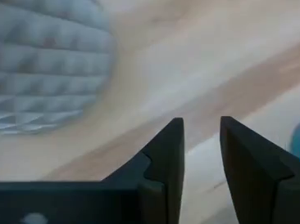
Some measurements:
Q: Relative to my gripper, is the pot @ column 3, row 48 on the left or the right? Reply in plain English.
A: In this image, the pot @ column 3, row 48 sits on the gripper's left.
Q: How far must the jaws travel forward to reach the level of the pot @ column 3, row 48? Reply in plain English.
A: Projected onto the approach axis, the distance from the fingertips to the pot @ column 3, row 48 comes to 1.1 cm.
